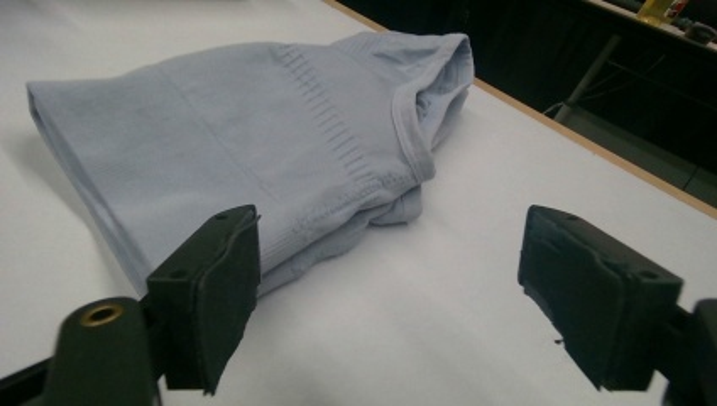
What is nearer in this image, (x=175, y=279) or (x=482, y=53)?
(x=175, y=279)

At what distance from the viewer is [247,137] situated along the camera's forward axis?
7.56 inches

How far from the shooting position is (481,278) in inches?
7.85

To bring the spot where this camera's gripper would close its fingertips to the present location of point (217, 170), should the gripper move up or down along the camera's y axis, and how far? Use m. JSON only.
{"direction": "up", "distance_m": 0.022}

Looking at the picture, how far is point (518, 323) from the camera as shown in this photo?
0.598ft

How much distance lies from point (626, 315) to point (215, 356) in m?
0.08

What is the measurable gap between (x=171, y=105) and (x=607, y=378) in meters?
0.20

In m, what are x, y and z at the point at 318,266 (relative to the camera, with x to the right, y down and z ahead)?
(-0.019, 0.031, 0.177)

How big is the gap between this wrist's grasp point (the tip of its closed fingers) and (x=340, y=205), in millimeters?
60

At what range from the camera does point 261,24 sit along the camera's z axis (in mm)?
400

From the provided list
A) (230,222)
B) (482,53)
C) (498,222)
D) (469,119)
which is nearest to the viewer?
(230,222)

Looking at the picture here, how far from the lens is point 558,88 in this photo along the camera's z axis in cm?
153.7

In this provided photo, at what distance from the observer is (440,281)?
19.0cm

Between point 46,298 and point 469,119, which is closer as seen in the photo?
point 46,298

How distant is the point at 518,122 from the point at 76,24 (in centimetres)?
40.8

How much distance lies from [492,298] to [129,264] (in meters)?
0.17

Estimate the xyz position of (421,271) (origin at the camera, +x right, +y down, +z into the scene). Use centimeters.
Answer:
(3.3, 3.6, 19.2)

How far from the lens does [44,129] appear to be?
178 millimetres

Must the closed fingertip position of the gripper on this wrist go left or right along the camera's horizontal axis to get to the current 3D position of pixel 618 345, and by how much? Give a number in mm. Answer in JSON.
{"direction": "right", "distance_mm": 39}

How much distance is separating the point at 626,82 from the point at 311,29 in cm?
144.1

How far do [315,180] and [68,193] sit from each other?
0.11 meters

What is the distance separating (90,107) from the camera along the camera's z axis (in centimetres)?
16.7

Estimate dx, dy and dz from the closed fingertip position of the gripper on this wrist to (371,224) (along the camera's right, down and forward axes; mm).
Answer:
(-1, 6, 96)

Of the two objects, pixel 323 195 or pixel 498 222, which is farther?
pixel 498 222

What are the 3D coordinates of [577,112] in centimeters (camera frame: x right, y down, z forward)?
(89.0, -36.6, 148.1)

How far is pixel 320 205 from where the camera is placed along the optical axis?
0.17 meters

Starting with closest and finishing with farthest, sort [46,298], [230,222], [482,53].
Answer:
[230,222]
[46,298]
[482,53]
